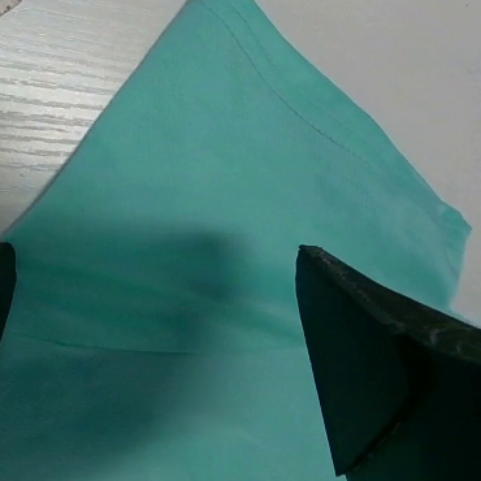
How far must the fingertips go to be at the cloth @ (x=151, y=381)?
Around 5 cm, I'd say.
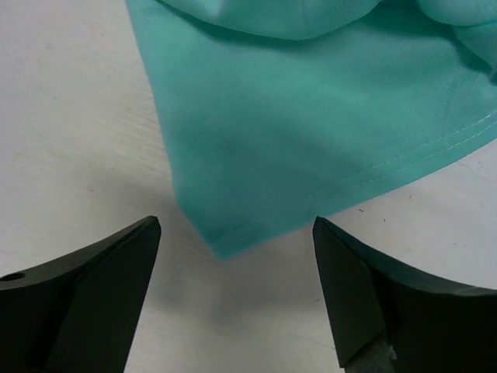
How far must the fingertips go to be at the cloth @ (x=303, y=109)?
Around 6 cm, I'd say.
